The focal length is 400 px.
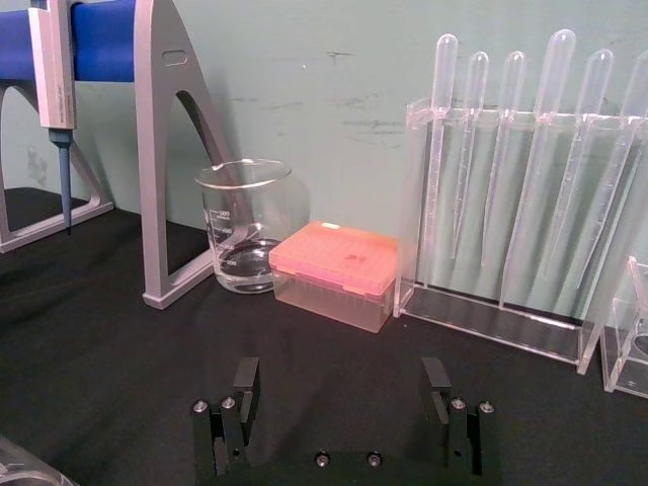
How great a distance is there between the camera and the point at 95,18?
356mm

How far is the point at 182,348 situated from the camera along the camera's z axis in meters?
0.336

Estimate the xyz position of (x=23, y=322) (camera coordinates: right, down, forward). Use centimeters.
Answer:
(-28.2, 7.5, 37.4)

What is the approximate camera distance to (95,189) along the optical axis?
0.605 meters

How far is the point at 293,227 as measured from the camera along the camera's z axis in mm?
417

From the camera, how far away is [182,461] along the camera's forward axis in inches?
9.67

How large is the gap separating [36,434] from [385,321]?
0.272m

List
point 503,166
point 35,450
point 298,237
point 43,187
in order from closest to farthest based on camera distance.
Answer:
point 35,450, point 503,166, point 298,237, point 43,187

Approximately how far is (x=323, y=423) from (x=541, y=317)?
0.223 meters

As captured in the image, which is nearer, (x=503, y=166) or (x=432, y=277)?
(x=503, y=166)

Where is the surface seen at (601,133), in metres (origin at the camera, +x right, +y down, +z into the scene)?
(0.199, -0.078, 0.280)

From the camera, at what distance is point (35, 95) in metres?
0.503

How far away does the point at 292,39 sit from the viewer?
37.5 centimetres

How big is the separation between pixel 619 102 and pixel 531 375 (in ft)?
0.671

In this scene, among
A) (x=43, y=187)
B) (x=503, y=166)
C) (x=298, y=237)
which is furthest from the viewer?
(x=43, y=187)

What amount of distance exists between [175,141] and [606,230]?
1.553 feet

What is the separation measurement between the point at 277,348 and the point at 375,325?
85mm

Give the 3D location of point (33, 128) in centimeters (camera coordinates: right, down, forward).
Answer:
(-48.3, -19.4, 66.3)

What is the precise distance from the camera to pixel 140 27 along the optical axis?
32.3 centimetres

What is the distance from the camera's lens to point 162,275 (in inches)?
15.06

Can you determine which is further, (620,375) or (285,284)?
(285,284)

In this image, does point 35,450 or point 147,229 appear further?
point 147,229

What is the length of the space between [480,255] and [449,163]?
0.093m
